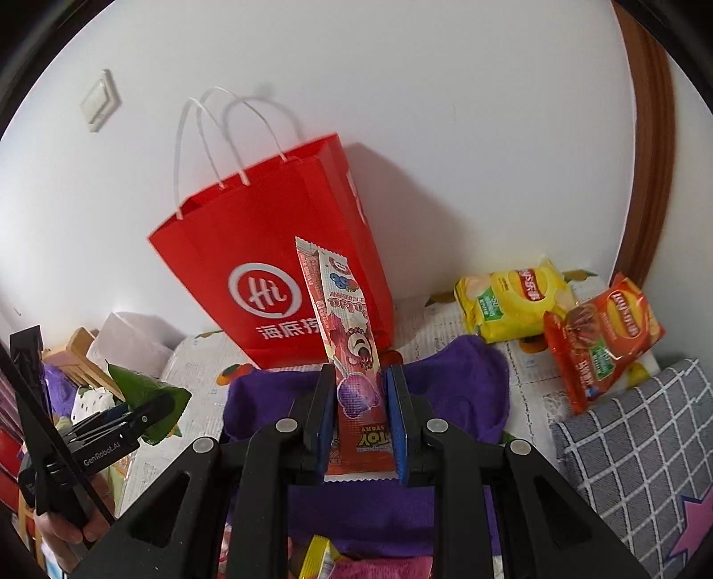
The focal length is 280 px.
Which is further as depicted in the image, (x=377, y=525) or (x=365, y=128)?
(x=365, y=128)

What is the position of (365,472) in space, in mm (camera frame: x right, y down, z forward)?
(1, 65, 92)

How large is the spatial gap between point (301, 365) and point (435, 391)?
20.2 cm

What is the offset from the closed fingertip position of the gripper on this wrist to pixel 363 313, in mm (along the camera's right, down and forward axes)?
(-1, -32, 5)

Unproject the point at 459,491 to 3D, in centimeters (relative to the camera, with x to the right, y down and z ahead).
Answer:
(2.2, 4.2, 4.8)

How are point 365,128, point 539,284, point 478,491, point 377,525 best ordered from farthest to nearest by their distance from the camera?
point 539,284 > point 365,128 > point 377,525 > point 478,491

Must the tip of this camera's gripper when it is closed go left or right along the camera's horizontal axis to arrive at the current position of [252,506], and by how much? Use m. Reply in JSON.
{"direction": "left", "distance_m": 0.024}

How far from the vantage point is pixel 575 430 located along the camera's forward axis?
191 mm

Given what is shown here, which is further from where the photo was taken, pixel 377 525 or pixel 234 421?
pixel 234 421

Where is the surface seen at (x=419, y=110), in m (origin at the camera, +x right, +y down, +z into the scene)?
(0.065, -0.219, 0.251)

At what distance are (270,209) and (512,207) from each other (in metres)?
0.314

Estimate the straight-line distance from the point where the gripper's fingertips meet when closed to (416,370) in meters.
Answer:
0.193

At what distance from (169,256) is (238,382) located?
0.204 meters

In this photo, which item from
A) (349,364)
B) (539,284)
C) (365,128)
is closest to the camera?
(349,364)

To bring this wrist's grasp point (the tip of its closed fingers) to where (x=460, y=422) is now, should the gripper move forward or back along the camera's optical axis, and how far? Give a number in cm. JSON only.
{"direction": "forward", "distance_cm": 13.8}

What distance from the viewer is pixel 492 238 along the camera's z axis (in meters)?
0.365

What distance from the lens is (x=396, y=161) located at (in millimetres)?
298

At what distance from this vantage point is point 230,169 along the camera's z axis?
0.301m

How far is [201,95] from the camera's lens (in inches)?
8.71

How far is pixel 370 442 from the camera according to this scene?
3.77 inches

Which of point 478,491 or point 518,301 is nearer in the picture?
point 478,491

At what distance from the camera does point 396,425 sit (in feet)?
0.273

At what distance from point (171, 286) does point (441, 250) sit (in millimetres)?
504

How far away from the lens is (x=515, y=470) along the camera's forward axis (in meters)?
0.052

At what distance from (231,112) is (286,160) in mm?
103

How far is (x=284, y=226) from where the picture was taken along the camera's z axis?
23.4cm

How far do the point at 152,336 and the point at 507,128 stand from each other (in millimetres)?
803
